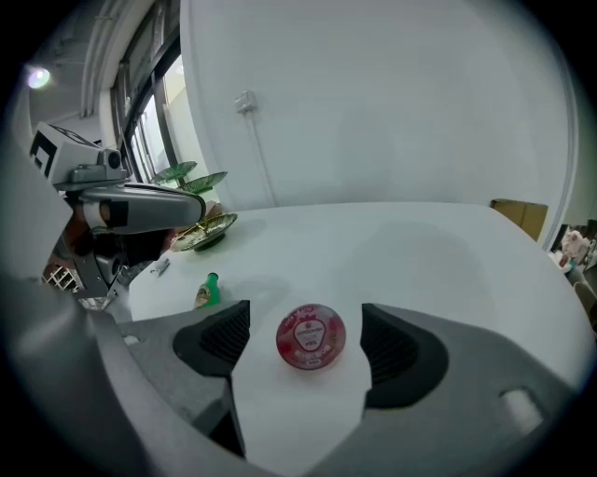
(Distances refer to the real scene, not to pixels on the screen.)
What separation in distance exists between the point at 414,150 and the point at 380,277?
1.681 feet

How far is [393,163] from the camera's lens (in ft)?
1.423

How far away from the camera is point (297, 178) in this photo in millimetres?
594

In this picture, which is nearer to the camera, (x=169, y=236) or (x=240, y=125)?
(x=169, y=236)

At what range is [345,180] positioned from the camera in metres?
0.528

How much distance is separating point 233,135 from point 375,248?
767 millimetres

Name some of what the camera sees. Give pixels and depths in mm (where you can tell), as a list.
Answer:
- red label (310, 337)
- small green bottle (205, 291): 181 mm
- green scalloped bowl (205, 231): 417 mm

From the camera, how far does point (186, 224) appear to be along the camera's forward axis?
0.325 ft

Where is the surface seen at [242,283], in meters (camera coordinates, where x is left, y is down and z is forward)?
(0.104, 0.088, 0.236)

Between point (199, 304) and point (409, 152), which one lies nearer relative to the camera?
point (199, 304)

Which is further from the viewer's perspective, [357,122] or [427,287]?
[357,122]

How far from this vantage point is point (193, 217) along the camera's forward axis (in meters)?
0.103

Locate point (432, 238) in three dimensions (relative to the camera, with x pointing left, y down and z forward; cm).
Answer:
(-24.5, 0.7, 20.6)

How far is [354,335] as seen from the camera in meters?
0.127

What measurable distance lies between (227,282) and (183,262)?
0.810 ft

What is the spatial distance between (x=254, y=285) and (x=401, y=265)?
23.9 cm

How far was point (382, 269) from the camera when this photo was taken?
0.189 metres

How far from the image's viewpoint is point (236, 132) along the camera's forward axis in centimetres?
55.9
